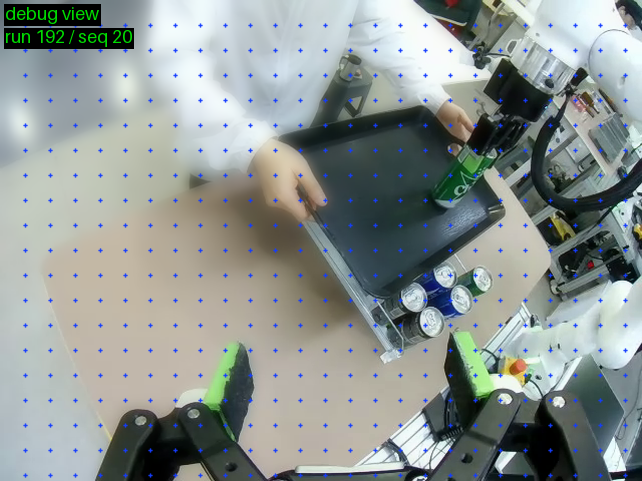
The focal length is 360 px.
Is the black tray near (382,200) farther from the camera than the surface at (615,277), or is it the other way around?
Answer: surface at (615,277)
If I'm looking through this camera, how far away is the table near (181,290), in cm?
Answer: 58.8
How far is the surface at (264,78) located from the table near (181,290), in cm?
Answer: 40.9
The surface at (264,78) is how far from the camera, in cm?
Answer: 61.8
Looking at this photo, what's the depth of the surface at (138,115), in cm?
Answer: 169.9
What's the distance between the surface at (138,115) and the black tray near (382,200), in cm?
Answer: 166.3
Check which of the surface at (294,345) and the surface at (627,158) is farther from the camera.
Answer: surface at (627,158)
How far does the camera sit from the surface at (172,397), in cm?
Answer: 51.2
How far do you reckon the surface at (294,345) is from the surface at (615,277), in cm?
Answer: 233.1
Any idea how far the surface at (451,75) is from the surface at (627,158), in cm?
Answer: 169.1
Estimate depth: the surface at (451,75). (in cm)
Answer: 123.1
